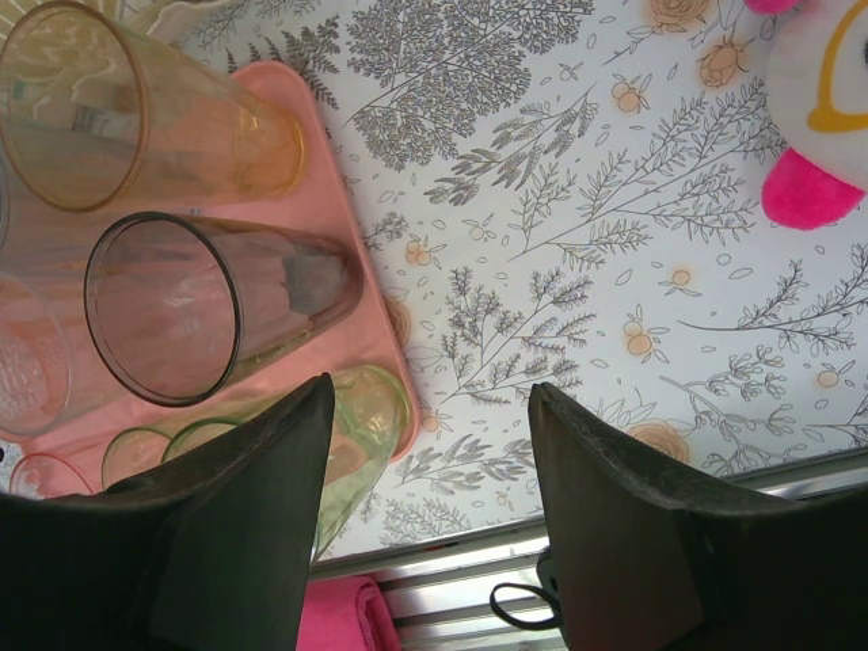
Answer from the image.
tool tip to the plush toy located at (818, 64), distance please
20 centimetres.

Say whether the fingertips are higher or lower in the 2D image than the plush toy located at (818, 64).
Lower.

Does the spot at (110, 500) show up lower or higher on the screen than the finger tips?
Lower.

